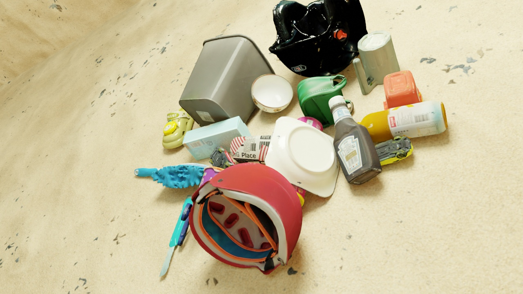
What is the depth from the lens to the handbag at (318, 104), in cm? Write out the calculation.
Edges: (323, 76), (323, 127)
Real span across the view: about 12.0 cm
Span in pixels = 127 - 76 = 51 px
Focal length: about 370 px
Distance from the camera = focal length * real span / span in pixels = 370 * 12.0 / 51 = 87.1 cm
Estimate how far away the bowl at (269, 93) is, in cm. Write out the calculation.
Edges: (251, 93), (293, 93)
Real span across the view: about 11.6 cm
Span in pixels = 293 - 251 = 42 px
Distance from the camera = focal length * real span / span in pixels = 370 * 11.6 / 42 = 102.2 cm
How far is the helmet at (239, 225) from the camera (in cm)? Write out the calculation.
Edges: (188, 216), (302, 216)
Real span across the view: about 21.7 cm
Span in pixels = 302 - 188 = 114 px
Distance from the camera = focal length * real span / span in pixels = 370 * 21.7 / 114 = 70.4 cm
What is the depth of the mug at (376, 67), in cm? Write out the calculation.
Edges: (367, 34), (381, 84)
Real span across the view: about 12.8 cm
Span in pixels = sqrt((381 - 367)^2 + (84 - 34)^2) = 52 px
Distance from the camera = focal length * real span / span in pixels = 370 * 12.8 / 52 = 91.1 cm
